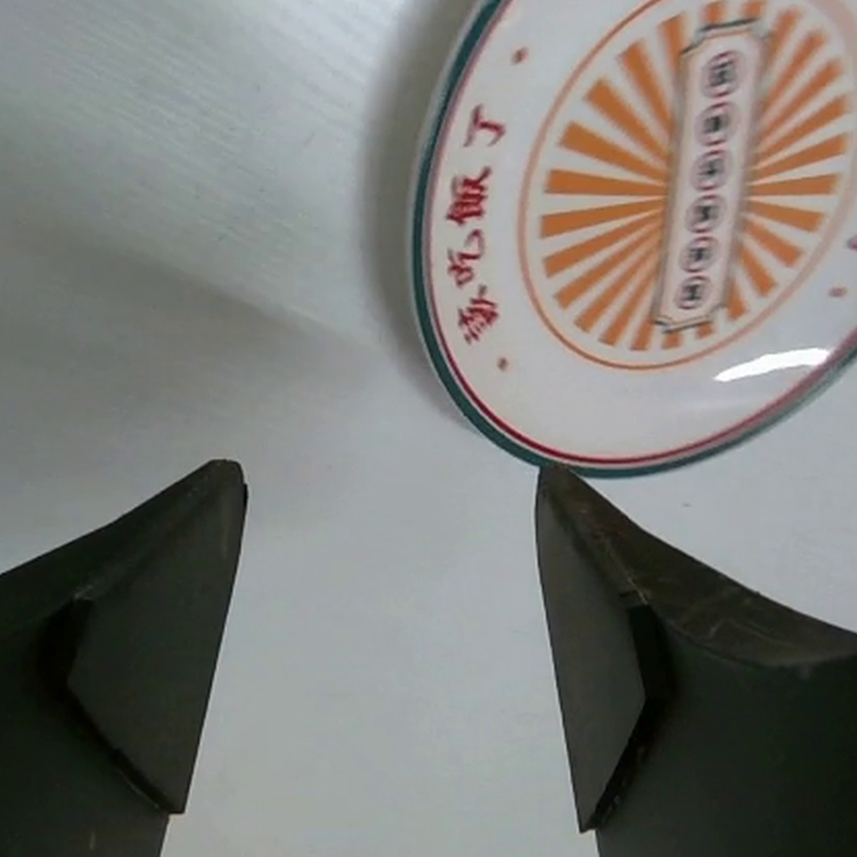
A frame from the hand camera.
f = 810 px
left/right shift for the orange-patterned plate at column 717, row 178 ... 8.9 centimetres right
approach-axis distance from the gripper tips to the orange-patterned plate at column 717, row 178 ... 10.7 centimetres
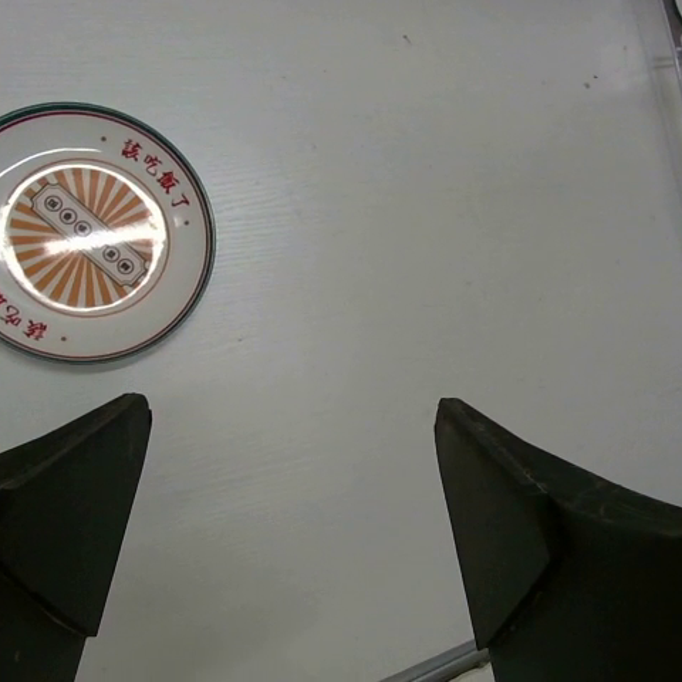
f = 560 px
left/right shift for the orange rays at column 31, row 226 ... 18.5 centimetres left
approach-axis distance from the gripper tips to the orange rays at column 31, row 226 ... 21.9 centimetres
